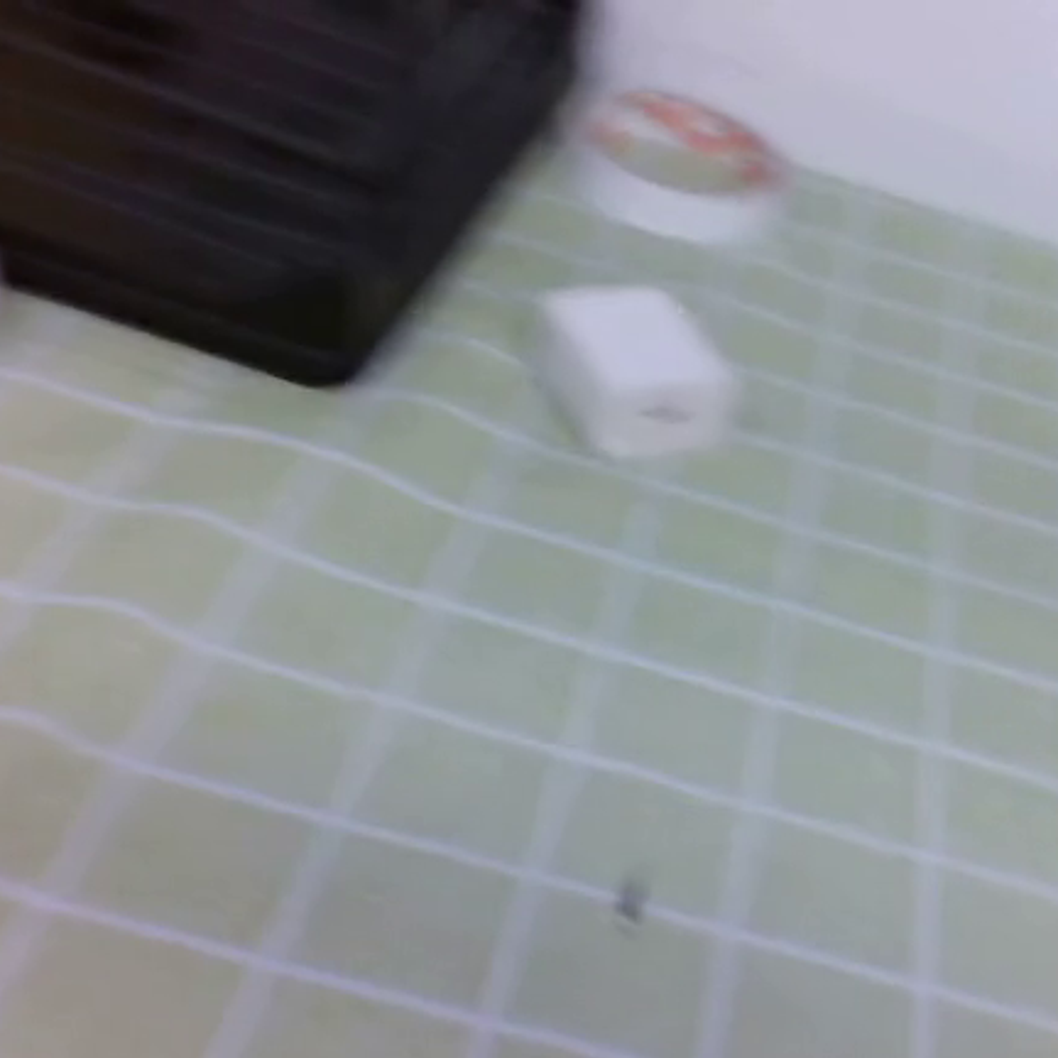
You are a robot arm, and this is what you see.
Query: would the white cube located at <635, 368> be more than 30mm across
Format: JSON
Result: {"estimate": true}
